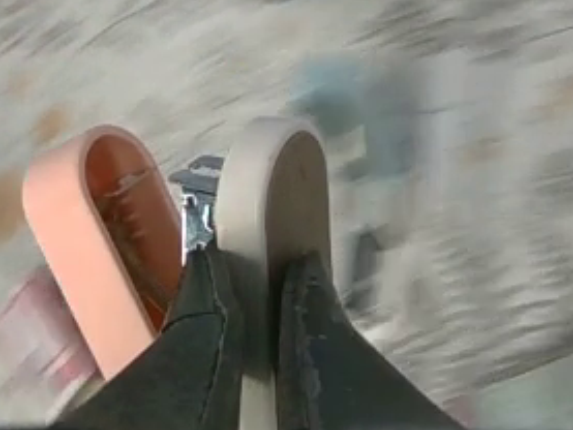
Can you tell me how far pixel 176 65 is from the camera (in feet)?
1.386

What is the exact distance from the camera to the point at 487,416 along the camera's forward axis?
1.046ft

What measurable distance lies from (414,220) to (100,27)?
0.206m

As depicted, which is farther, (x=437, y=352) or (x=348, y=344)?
(x=437, y=352)

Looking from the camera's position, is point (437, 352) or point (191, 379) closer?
point (191, 379)

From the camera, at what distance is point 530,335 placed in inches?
12.46

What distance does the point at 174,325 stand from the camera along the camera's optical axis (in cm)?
10.7

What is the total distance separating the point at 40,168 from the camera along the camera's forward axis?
0.512ft

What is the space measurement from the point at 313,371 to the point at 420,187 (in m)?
0.259

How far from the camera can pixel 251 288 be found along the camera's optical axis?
0.129 metres

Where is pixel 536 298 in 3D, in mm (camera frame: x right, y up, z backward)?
(87, -29, -317)

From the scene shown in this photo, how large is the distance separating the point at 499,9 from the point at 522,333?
12.2 centimetres

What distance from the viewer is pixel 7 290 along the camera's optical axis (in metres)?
0.461

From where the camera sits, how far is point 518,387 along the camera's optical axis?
31.4 cm

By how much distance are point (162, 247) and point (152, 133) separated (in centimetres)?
26.8

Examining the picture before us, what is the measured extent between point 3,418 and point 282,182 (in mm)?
359

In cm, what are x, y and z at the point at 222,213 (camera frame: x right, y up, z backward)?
(-1.0, 0.0, -13.5)

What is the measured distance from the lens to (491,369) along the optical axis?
0.322 metres

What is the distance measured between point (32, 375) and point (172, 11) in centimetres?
18.5

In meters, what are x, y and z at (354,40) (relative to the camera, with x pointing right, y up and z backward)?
(0.028, 0.074, -0.372)
